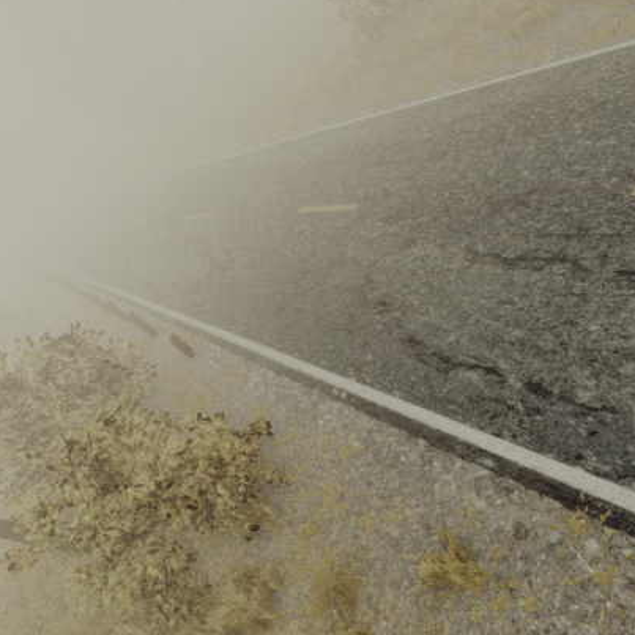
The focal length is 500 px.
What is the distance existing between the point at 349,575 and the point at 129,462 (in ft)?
9.72

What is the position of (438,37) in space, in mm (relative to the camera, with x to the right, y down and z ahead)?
(3285, -7742, 13696)

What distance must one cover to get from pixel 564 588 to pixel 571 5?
11.4 m

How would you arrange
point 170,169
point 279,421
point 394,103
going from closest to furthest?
point 279,421 < point 394,103 < point 170,169

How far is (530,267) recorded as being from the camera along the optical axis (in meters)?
6.81

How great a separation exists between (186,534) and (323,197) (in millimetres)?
7705

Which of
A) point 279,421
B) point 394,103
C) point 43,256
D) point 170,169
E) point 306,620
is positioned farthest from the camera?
point 43,256

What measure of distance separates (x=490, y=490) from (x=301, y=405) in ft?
11.1

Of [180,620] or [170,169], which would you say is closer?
[180,620]

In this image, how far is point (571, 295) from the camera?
6.19 metres

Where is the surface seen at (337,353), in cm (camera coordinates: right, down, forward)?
(29, 56, 824)

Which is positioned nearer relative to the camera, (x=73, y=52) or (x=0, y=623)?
(x=0, y=623)

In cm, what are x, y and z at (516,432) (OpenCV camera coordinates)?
(208, 120, 569)

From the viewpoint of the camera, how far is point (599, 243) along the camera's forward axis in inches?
251

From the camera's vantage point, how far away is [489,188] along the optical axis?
8.30 m

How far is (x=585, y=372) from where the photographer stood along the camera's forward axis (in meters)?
5.58

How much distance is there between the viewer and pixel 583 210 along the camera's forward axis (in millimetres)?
6829

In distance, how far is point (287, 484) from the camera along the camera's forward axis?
737 cm

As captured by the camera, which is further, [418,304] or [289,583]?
[418,304]

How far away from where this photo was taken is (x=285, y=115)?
63.7ft

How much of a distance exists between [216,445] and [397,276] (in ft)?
13.0

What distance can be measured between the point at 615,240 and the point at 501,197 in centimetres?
205
